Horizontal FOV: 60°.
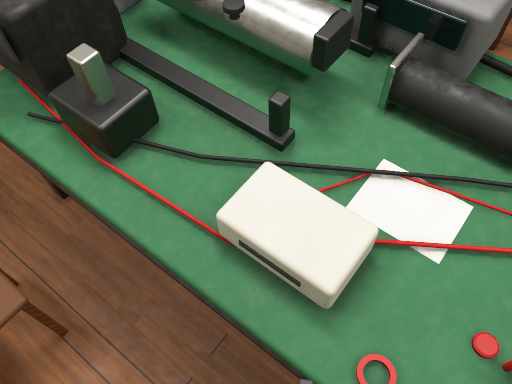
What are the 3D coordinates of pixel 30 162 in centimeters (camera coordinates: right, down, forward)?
(-87.4, -11.4, 173.4)

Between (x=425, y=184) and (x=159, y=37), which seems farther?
(x=159, y=37)

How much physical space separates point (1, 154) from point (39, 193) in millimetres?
416

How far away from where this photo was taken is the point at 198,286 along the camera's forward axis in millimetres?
1386

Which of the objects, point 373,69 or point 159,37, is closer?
point 373,69

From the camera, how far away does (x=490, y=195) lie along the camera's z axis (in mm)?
1523

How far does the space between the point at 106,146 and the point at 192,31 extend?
2.540 ft

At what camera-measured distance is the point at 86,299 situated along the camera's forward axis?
2157 mm

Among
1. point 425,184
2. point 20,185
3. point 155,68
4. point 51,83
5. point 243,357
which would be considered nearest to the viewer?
point 425,184

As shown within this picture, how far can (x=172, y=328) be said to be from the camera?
81.36 inches

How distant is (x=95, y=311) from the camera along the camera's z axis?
6.966 ft

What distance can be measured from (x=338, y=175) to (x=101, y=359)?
1.340 metres

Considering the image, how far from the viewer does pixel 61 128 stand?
1.757 metres

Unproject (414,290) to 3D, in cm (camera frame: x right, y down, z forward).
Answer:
(47.9, 29.8, 135.2)

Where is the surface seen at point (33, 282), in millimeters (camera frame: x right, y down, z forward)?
(-1102, 448, 2214)

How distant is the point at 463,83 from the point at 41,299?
81.51 inches

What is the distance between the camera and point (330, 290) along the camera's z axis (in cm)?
122.0

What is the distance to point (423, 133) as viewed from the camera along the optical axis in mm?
1679

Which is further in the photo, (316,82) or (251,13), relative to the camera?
(316,82)

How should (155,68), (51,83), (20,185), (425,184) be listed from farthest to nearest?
(20,185) → (155,68) → (51,83) → (425,184)

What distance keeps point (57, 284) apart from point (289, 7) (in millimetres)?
1680

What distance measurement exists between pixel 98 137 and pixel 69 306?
99.6 cm

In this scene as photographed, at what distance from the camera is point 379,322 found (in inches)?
51.34
